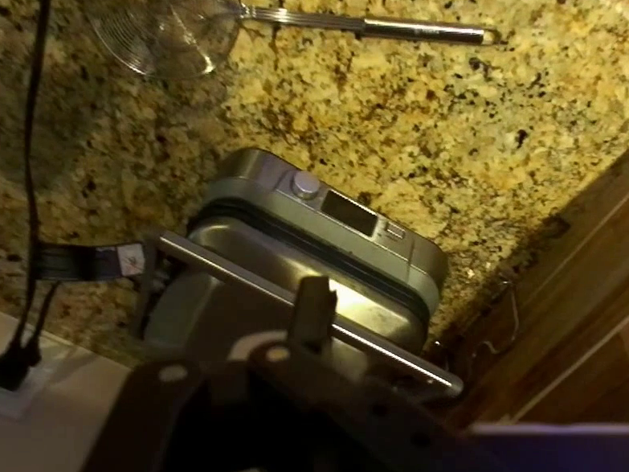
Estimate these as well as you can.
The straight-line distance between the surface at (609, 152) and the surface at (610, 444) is 0.61 meters.
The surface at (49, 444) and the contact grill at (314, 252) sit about 0.37 meters from each other.
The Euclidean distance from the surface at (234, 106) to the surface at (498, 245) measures 0.35 meters.
